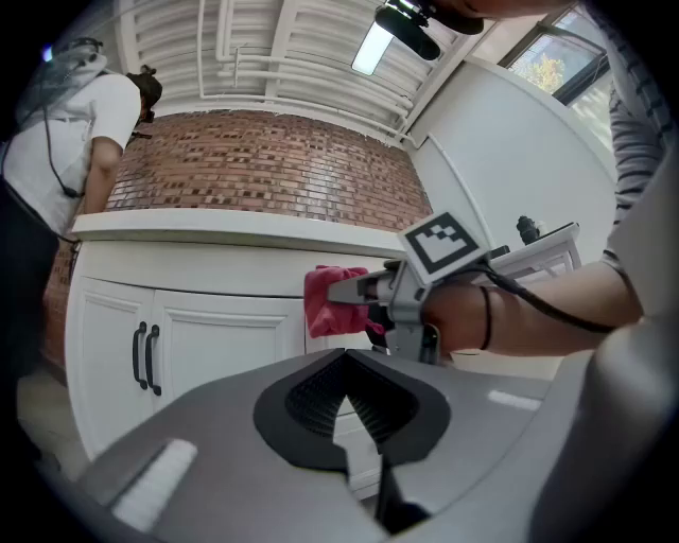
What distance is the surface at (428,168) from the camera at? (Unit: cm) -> approx. 136.6 centimeters
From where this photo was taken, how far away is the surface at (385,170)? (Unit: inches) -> approx. 51.2 inches
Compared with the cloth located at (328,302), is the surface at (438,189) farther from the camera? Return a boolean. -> true
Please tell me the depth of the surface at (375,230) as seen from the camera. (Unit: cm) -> approx. 34.0 centimeters
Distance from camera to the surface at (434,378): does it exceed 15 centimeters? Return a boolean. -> false
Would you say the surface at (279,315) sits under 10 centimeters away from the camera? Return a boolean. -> false
